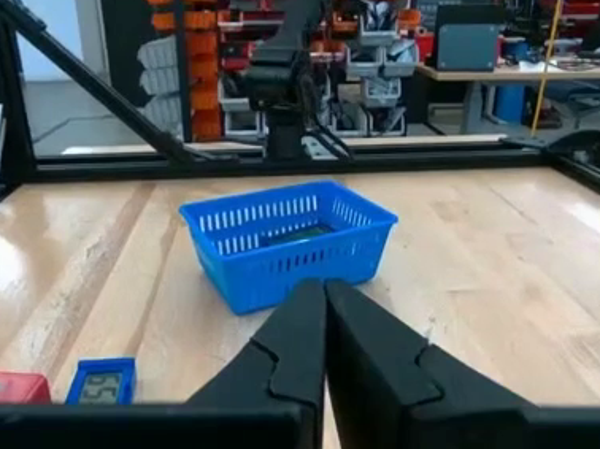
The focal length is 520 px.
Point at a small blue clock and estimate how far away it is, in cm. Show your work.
Location: (103, 376)
Endpoints: (73, 380), (134, 380)
Span in pixels = 134 - 73 = 61 px
Physical span ≈ 3.5 cm
Depth = focal length * physical span / span in pixels = 520 * 3.5 / 61 = 29.8 cm
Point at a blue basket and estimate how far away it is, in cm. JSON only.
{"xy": [256, 268], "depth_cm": 37.0}
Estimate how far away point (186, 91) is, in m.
2.43
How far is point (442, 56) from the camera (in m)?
2.08
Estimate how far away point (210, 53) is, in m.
2.33
